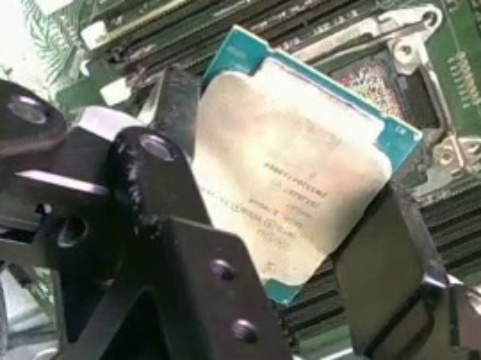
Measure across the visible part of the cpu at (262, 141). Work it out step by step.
True size ≈ 4.4 cm
Opposite edges: (201, 87), (355, 223)
Size in the image = sqrt((355 - 201)^2 + (223 - 87)^2) = 205 px
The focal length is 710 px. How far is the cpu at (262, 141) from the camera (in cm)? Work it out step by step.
Depth = focal length * true size / size in the image = 710 * 4.4 / 205 = 15.2 cm
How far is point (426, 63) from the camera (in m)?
0.258
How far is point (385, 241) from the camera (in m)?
0.140
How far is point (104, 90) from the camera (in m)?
0.243
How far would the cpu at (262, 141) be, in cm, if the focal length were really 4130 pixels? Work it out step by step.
Depth = focal length * true size / size in the image = 4130 * 4.4 / 205 = 88.6 cm
